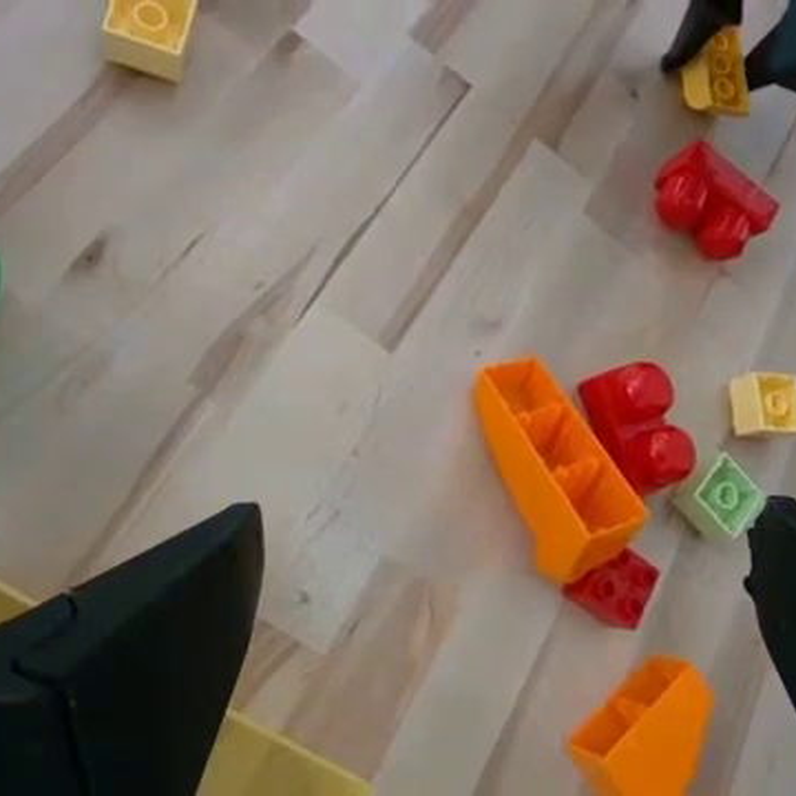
Prompt: what in-plane offset gets the end effector aligned with the red block at column 615, row 587 in the wrist cam view
(in millimetres) No need to be exact. Reply in plain English.
Response: 70 mm right and 133 mm down to line up with the red block at column 615, row 587.

Prompt: My fingers vs the orange block at column 575, row 498: how far apart, left to right (millimetres)? No need to be exact. Reply in plain English.
Response: 48 mm right, roughly.

Prompt: From the tips of the fingers, how far forward along the approach axis is the red block at column 615, row 587 (millimetres)? No need to be exact. Reply in plain English.
Response: 180 mm in the pointing direction.

Prompt: Estimate the distance between the camera and the orange block at column 575, row 498. (in millimetres) No need to be exact. Reply in plain English.
Response: Maybe 304 mm.

